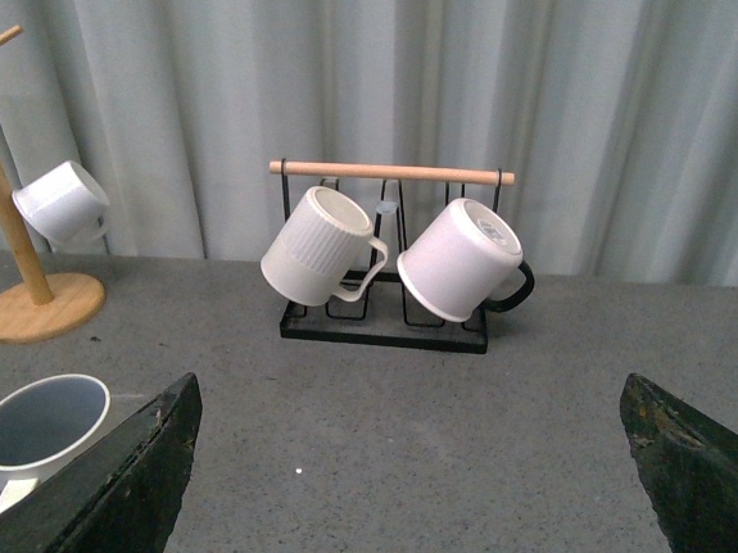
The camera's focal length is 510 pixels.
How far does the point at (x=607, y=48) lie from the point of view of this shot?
Somewhere near 54.8 cm.
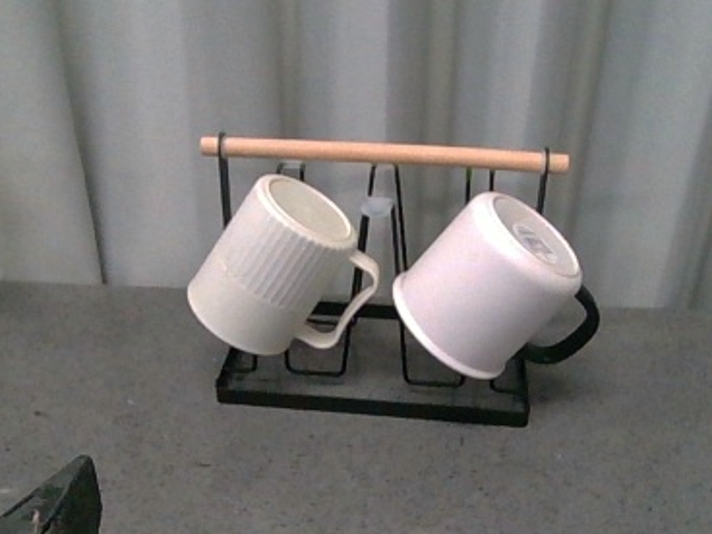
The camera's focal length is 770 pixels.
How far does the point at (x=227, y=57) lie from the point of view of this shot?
Somewhere near 60.7 cm.
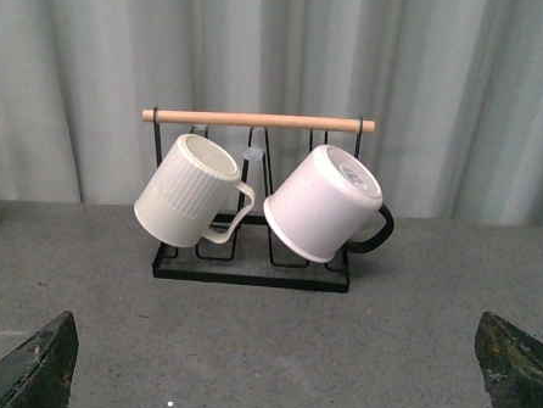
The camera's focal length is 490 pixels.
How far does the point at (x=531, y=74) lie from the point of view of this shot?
Somewhere near 62.7 cm.
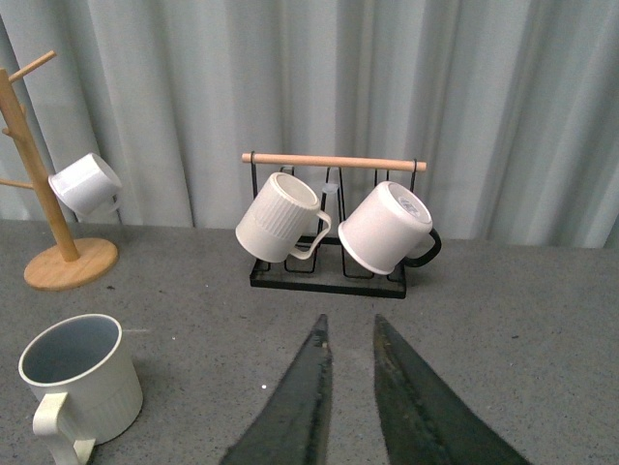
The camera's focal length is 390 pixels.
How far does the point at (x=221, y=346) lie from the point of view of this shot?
Somewhere near 46.6 cm.
